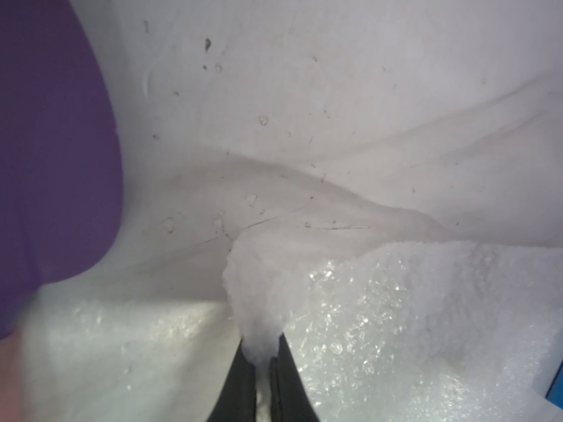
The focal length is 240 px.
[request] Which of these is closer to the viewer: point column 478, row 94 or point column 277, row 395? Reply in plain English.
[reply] Point column 277, row 395 is in front.
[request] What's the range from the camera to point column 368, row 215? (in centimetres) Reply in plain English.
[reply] I'd estimate 12.4 cm.
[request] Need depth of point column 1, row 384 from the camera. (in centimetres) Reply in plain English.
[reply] Roughly 6.7 cm.
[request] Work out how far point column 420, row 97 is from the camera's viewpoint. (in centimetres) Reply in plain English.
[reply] 12.1 cm, roughly.
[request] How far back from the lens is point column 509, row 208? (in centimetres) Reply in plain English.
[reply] Around 17.4 cm.
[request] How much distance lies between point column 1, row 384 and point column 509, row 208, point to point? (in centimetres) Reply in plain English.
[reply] Roughly 26.9 cm in a straight line.
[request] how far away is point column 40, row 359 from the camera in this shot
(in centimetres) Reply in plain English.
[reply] It's 7.8 cm away.
